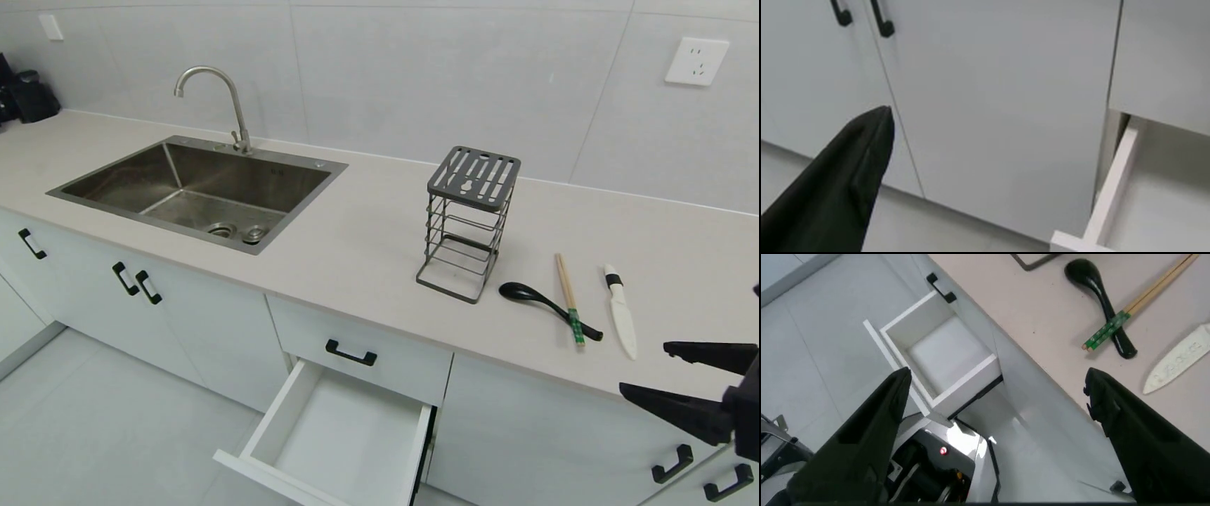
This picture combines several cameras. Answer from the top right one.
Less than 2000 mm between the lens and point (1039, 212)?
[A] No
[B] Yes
[B]
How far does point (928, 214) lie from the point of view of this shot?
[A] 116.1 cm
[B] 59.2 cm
[A]
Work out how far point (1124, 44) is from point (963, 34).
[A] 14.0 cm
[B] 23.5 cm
[B]
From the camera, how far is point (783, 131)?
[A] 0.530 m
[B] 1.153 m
[B]
